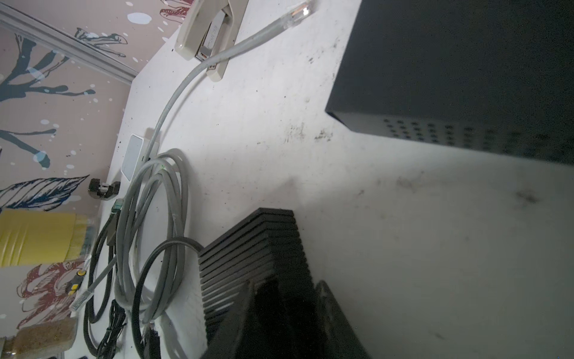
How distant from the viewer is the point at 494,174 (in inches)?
2.78

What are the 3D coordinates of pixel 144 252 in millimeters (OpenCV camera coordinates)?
(-192, 97, 272)

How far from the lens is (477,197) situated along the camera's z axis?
0.07 metres

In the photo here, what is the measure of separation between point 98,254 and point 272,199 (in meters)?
0.53

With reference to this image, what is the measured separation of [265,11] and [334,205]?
0.619 ft

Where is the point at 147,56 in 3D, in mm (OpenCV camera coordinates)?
(-390, -316, 564)

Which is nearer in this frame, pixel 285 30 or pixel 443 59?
pixel 443 59

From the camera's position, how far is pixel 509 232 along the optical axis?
0.216 ft

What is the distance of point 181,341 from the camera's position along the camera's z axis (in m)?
0.18

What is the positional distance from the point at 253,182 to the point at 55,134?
74.1 cm

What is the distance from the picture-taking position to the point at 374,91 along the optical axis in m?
0.08

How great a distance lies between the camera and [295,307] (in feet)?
0.30

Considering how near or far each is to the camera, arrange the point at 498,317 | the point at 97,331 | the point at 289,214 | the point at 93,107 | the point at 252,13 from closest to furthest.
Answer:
the point at 498,317, the point at 289,214, the point at 252,13, the point at 97,331, the point at 93,107

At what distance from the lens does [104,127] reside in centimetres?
62.8

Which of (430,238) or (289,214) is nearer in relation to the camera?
(430,238)

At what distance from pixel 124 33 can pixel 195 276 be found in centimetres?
61.6

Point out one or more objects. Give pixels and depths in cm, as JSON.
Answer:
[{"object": "larger matt black box", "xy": [450, 62], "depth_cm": 6.5}]

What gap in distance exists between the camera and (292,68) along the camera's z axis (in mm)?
151
